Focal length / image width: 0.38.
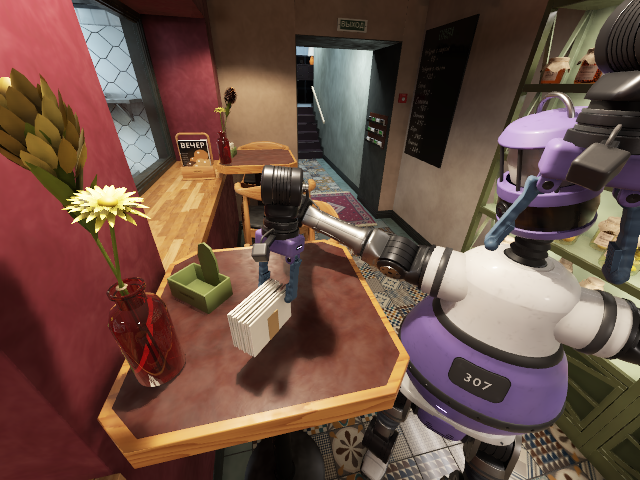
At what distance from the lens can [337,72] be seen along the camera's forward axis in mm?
5123

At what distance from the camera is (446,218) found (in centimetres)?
265.4

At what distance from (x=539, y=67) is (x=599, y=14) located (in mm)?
327

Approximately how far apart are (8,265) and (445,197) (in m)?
2.887

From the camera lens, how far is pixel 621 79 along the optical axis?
0.215m

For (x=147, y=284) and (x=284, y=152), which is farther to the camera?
(x=284, y=152)

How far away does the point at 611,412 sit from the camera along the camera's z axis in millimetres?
1216

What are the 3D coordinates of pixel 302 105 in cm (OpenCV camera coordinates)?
(-53.7, -412.9, 798.9)

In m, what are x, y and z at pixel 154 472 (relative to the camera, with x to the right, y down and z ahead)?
(-0.417, 0.585, 0.655)

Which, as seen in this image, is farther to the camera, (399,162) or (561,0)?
(399,162)

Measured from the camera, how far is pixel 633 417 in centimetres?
114.2

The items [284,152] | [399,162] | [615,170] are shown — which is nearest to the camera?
[615,170]

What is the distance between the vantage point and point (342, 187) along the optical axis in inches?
193.82

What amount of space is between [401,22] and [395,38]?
5.47 inches

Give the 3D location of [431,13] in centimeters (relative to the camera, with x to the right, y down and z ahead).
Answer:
(111.4, -226.2, 259.9)

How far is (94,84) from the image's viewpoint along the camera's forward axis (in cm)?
55.5

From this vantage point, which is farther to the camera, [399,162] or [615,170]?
[399,162]

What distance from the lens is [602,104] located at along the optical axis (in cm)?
22.6

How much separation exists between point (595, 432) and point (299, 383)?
1.741 metres

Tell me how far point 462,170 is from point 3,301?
276.6 cm

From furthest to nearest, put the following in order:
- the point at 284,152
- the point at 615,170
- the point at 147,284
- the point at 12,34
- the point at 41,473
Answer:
the point at 284,152 > the point at 147,284 > the point at 41,473 > the point at 12,34 > the point at 615,170

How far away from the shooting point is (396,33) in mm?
2692

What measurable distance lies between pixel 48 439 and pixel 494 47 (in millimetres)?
2931
